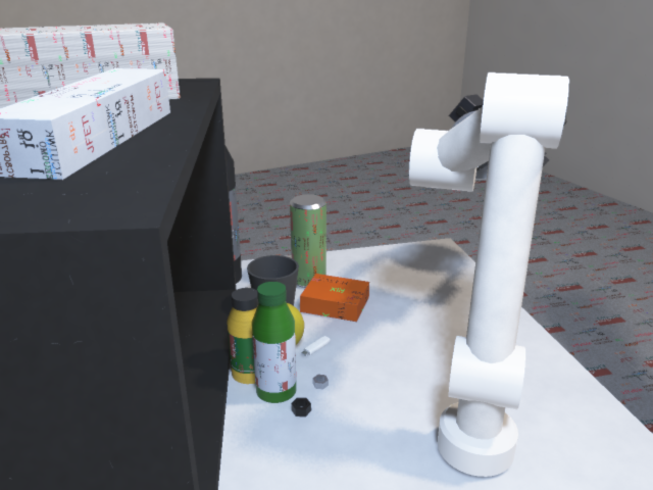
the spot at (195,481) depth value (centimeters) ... 40.9
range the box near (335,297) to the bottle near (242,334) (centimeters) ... 18.8
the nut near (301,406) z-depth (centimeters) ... 64.8
